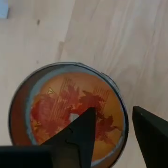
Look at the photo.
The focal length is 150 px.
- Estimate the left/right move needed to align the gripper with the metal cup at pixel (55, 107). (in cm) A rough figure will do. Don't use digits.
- left four centimetres
